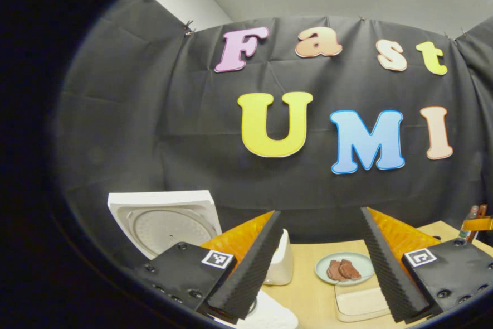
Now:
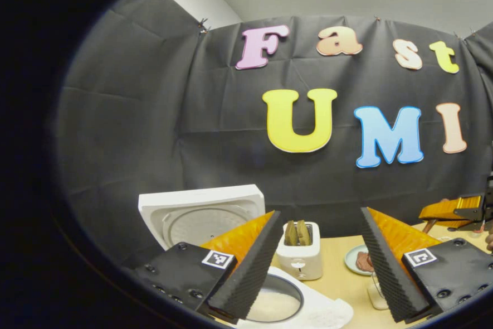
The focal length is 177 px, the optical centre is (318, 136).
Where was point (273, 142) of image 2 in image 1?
[247, 146]
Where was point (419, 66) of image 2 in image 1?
[403, 67]
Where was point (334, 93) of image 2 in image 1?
[310, 97]
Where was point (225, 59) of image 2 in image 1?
[205, 62]
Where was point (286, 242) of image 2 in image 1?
hidden
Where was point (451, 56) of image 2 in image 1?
[439, 57]
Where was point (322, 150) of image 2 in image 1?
[297, 155]
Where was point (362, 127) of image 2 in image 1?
[338, 132]
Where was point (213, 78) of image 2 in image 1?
[193, 81]
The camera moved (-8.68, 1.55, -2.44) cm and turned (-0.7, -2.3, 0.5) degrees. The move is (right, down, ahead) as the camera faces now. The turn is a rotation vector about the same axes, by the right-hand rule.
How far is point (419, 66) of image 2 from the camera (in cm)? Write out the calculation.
In image 1: (403, 67)
Lens distortion: too large to triangulate
Depth by eye ~ 84.9 cm
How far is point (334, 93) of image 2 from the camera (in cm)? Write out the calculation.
In image 1: (310, 97)
Lens distortion: too large to triangulate
Depth by eye ~ 85.0 cm
